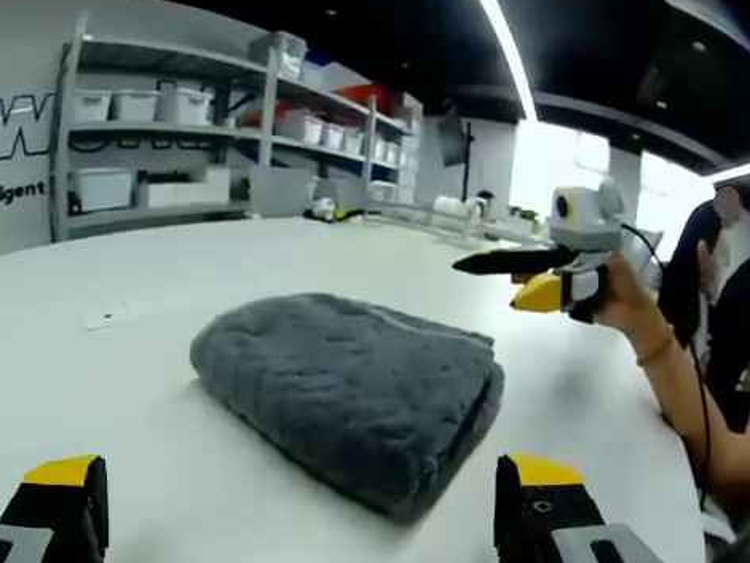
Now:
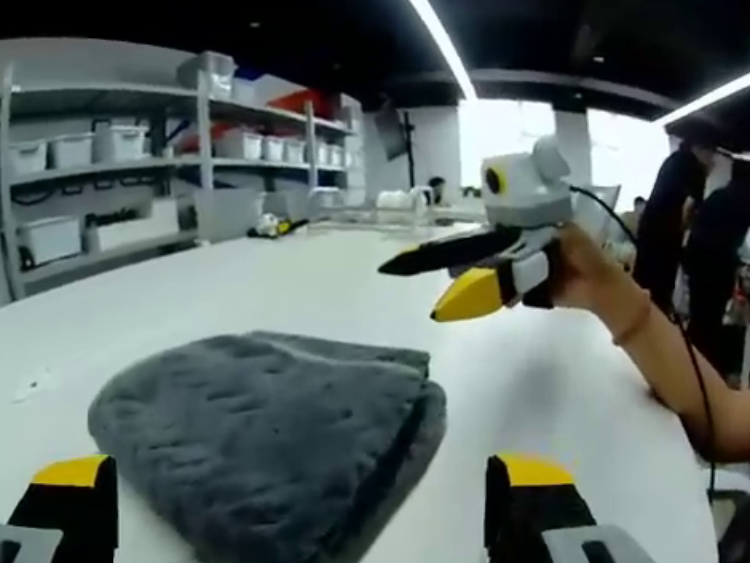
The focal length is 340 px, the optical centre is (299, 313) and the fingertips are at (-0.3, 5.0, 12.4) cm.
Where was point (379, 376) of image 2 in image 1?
[464, 345]
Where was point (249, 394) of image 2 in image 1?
[362, 342]
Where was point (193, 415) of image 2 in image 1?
[316, 352]
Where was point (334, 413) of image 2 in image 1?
[435, 366]
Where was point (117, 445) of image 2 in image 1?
[236, 371]
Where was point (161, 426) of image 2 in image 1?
[286, 357]
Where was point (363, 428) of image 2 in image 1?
[461, 379]
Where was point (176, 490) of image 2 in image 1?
[308, 410]
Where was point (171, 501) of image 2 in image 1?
[303, 420]
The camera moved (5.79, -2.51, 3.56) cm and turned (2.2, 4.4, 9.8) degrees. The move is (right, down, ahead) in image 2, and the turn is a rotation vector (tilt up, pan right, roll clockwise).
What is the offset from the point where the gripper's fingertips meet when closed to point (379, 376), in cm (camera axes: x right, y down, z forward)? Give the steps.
Match in image 1: (464, 345)
Lens distortion: too large to triangulate
Depth ≈ 20.4 cm
Right of the camera ≈ 5.0 cm
Down from the camera ≈ 3.9 cm
Offset = (right, down, depth) - fingertips = (5.0, 3.9, 20.4) - (-0.3, 5.0, 12.4) = (5.3, -1.1, 8.0) cm
Between the fingers? no
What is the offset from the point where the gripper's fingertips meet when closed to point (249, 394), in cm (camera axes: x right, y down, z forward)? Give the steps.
Match in image 1: (362, 342)
Lens distortion: small
Corrected for the turn = (362, 342) rotated by (-2.2, -4.4, -9.8) degrees = (341, 346)
Disparity in x = 341 - 249 = 92 px
Pixels from centre = 341 - 299 = 42 px
Depth = (focal length × move right - pixels from centre × move ahead) / disparity = (340 × 5.79 - 42 × 3.56) / 92 = (1968.6 - 149.52) / 92 = 1819.08 / 92 = 19.8 cm
Right of the camera ≈ -3.0 cm
Down from the camera ≈ 4.9 cm
Offset = (right, down, depth) - fingertips = (-3.0, 4.9, 19.8) - (-0.3, 5.0, 12.4) = (-2.7, -0.1, 7.4) cm
Between the fingers? no
